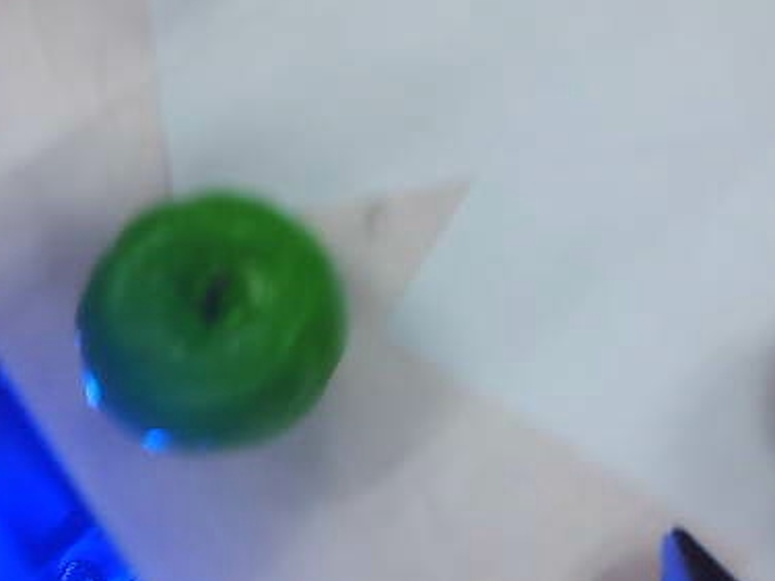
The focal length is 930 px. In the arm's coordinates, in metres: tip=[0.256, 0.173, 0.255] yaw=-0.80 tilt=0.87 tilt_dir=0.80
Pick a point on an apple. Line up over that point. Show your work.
Apple: at (213, 324)
Spot straight below the gripper: (380, 507)
Gap right in the image: about -0.045 m
Gap up in the image: about 0.048 m
Image right, in the arm's axes = (cos(yaw), sin(yaw)) = (cos(-0.80), sin(-0.80)) = (0.697, -0.717)
Image up, in the arm's axes = (-sin(yaw), cos(yaw)) = (0.717, 0.697)
Move = gap right * image right + gap up * image up = -0.045 * (0.697, -0.717) + 0.048 * (0.717, 0.697) = (0.003, 0.066) m
Goal = tip + move = (0.256, 0.173) + (0.003, 0.066) = (0.259, 0.239) m
Length of the move = sqrt(0.003^2 + 0.066^2) = 0.066 m
Already lined up (within 0.02 m)? 0.066 >= 0.02, so no
